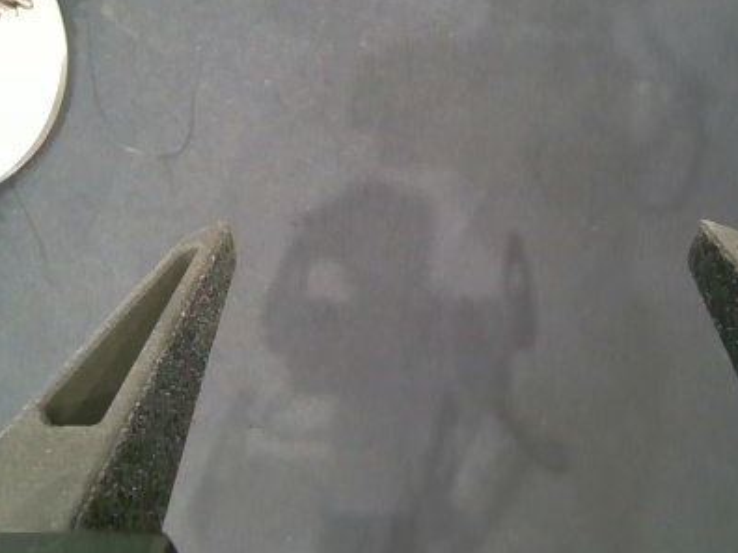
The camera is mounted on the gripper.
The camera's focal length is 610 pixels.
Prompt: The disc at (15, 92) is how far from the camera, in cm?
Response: 27.7 cm

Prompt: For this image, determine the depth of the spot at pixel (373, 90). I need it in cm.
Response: 28.0 cm

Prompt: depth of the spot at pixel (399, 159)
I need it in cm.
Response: 28.4 cm

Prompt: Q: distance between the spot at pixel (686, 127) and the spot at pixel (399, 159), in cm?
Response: 13.9 cm

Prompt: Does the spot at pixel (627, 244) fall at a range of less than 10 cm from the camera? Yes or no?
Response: no

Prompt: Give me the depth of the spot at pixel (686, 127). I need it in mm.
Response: 280 mm

